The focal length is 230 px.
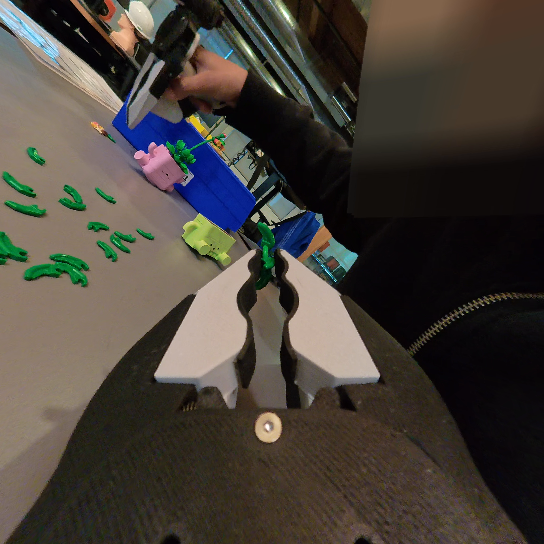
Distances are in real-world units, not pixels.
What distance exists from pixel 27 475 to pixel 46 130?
29.2cm

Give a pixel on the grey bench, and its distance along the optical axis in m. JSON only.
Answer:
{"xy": [88, 338], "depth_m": 0.122}

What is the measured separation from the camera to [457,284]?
0.219 m

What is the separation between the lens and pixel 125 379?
0.208 ft

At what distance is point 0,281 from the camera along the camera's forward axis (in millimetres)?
107

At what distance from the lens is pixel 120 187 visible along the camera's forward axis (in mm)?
269

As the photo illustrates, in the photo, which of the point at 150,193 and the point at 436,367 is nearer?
the point at 436,367

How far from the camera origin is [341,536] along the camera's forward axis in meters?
0.037

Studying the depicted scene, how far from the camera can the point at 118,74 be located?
1733 millimetres

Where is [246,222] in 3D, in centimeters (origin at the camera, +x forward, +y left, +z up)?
(214.3, 23.5, 46.4)

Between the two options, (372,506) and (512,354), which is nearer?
(372,506)

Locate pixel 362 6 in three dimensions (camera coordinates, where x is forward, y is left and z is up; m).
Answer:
(2.106, -0.838, 2.449)

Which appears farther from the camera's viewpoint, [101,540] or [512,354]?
[512,354]

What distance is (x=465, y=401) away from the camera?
176 millimetres

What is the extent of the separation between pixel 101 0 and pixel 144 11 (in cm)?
64.4

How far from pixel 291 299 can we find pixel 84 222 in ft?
0.594

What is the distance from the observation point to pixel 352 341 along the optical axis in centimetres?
7.5

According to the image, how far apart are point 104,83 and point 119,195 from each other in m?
0.562
